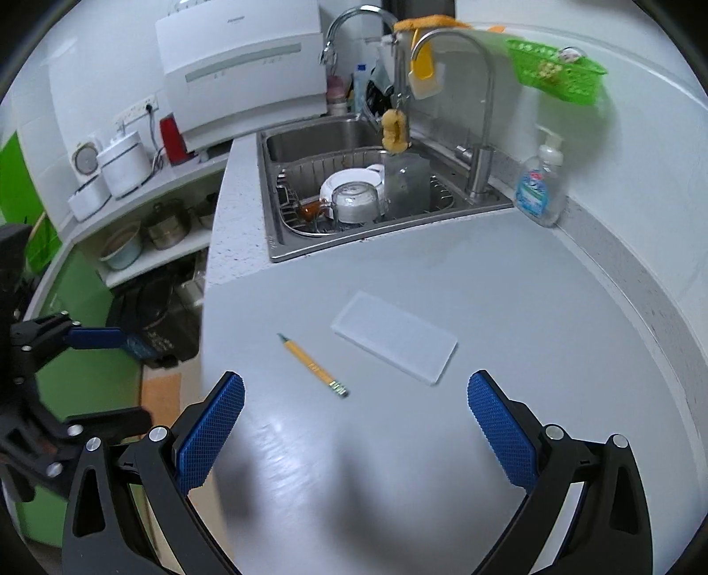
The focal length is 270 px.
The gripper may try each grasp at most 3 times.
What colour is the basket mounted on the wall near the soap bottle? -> Bright green
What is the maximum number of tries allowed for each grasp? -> Each grasp may be tried at most 3 times.
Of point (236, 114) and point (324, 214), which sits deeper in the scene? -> Point (236, 114).
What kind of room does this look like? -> It looks like a kitchen with a counter and a sink.
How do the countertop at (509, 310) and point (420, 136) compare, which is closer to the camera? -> The countertop at (509, 310).
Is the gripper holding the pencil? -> No, it isn't.
